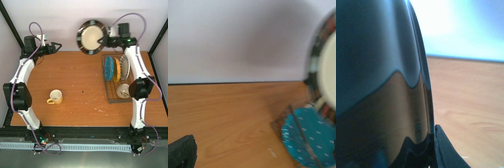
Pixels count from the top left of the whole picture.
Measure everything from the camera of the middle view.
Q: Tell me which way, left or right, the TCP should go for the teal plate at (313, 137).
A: Hmm, right.
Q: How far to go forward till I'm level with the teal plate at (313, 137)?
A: The teal plate at (313, 137) is 0.286 m ahead.
